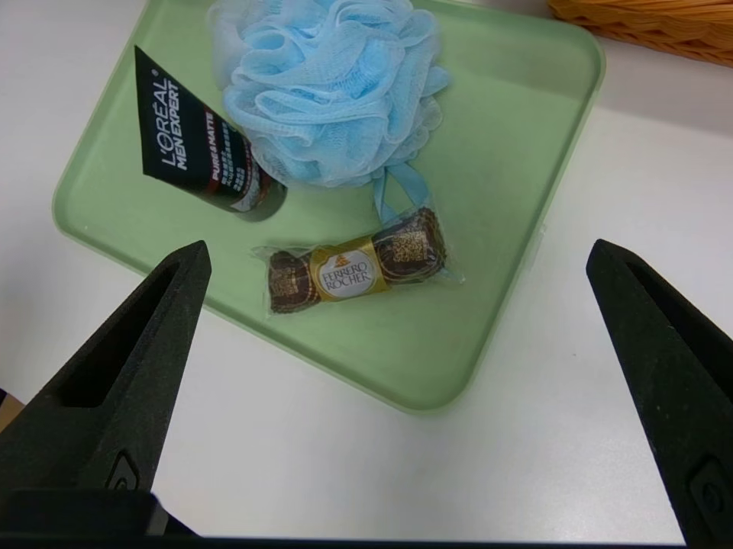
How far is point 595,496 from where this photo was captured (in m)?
0.274

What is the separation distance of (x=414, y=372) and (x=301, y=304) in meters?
0.084

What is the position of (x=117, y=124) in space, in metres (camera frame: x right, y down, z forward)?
(-0.219, -0.132, 0.431)

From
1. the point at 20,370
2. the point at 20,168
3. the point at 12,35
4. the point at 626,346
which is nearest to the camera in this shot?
the point at 626,346

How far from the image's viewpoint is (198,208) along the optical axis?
38.7 cm

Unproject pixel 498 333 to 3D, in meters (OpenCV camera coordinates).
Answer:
(0.081, 0.036, 0.307)

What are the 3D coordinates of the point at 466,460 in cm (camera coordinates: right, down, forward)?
(6.0, 11.1, 29.7)

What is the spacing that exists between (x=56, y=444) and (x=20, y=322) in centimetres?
44.0

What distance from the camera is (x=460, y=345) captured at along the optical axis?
0.310 meters

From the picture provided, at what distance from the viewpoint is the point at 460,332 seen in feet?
1.021

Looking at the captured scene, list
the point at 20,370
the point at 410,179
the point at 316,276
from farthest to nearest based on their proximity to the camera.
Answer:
the point at 20,370
the point at 410,179
the point at 316,276

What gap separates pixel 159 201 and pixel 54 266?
118 mm

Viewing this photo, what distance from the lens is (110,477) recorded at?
0.071 meters

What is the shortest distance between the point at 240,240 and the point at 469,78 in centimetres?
20.1

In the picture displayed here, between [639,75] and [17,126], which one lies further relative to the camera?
[17,126]

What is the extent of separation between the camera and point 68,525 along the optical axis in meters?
0.054

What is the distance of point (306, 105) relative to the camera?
267mm

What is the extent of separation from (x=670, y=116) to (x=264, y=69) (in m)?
0.244

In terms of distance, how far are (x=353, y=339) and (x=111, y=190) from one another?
10.01 inches

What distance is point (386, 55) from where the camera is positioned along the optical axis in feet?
0.889

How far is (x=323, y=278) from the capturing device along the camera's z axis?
0.304 m

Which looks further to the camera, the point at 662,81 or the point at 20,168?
the point at 20,168

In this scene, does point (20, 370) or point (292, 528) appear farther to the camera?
point (20, 370)
